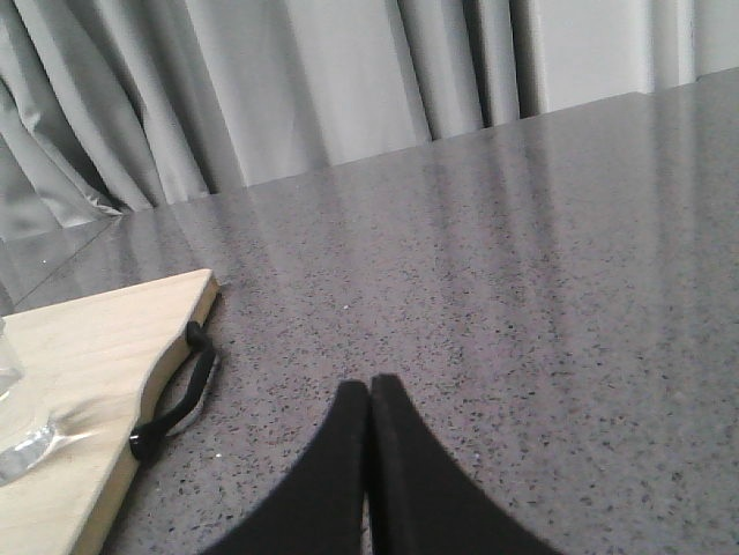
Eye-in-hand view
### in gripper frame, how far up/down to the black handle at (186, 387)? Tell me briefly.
It's 103 mm down.

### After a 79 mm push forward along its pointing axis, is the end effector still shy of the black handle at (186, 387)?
Yes.

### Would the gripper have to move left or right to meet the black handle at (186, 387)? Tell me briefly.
Pretty sure it's left.

